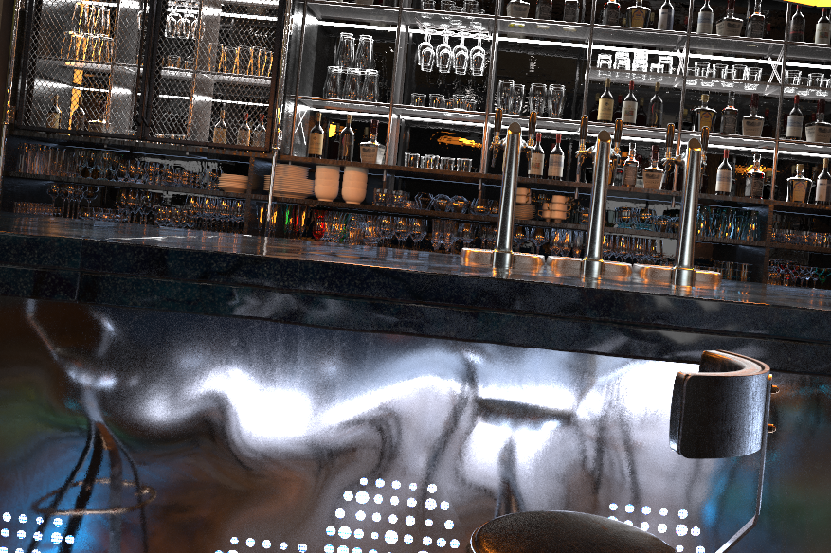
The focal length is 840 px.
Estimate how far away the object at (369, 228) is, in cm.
487.6
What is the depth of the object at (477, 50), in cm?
499.1
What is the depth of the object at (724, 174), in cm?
504.3
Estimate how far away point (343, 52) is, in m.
5.040
